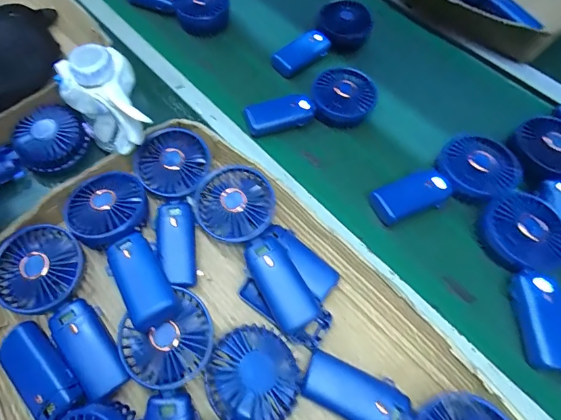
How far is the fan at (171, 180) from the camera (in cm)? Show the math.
Edges: (173, 127), (173, 284)
True size ≈ 18.2 cm
Apparent size = 284 − 127 = 157 px
Focal length ≈ 390 px
Distance from the camera = focal length × true size / apparent size = 390 × 18.2 / 157 = 45.2 cm
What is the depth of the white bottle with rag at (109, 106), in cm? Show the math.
Edges: (72, 49), (143, 142)
True size ≈ 13.4 cm
Apparent size = √((143 − 72)² + (142 − 49)²) = 117 px
Distance from the camera = focal length × true size / apparent size = 390 × 13.4 / 117 = 44.7 cm
